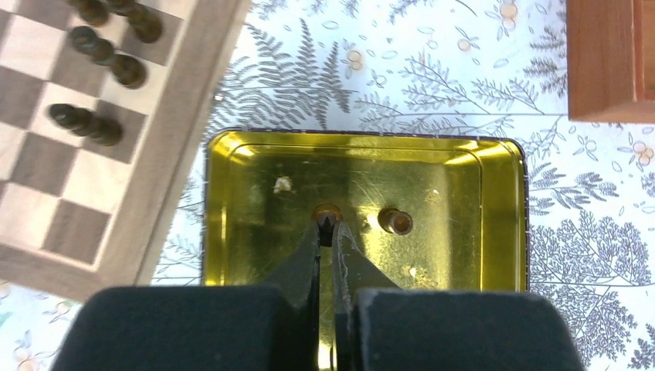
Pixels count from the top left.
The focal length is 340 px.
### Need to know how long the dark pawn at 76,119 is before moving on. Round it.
About 4 cm.

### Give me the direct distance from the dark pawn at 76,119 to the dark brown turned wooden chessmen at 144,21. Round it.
About 7 cm.

